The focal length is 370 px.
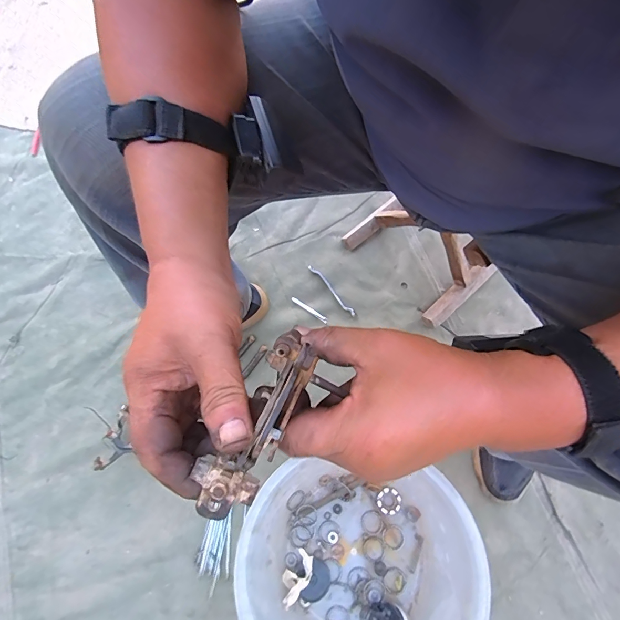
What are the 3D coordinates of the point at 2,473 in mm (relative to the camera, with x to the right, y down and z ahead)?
(-529, 281, 642)

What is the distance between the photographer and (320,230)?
804 mm

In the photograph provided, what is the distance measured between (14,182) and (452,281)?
98.9 cm

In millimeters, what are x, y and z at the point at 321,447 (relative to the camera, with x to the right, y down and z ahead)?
(6, 71, 192)

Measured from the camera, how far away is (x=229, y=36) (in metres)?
0.259

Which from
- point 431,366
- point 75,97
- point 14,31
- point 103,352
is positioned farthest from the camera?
point 14,31

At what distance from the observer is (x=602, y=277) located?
0.304m

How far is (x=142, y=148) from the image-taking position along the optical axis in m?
0.236

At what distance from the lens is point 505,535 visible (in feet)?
2.013

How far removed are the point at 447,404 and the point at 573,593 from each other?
65.2cm

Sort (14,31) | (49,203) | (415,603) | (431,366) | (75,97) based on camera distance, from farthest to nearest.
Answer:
(14,31)
(49,203)
(415,603)
(75,97)
(431,366)

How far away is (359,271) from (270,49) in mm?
497

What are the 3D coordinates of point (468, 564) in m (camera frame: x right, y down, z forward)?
(0.227, 0.362, 0.531)

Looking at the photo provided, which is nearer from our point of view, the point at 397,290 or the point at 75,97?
the point at 75,97

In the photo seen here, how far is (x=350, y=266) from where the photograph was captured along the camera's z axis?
774 mm

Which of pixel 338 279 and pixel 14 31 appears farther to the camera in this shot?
pixel 14 31

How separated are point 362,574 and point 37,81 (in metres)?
1.377

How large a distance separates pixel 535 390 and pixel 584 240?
0.191 meters

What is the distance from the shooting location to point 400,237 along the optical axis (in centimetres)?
79.8

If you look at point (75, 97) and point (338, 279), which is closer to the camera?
point (75, 97)

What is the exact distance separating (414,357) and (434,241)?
651 mm

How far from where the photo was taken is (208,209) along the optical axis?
0.245 metres

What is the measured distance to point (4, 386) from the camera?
0.694 meters
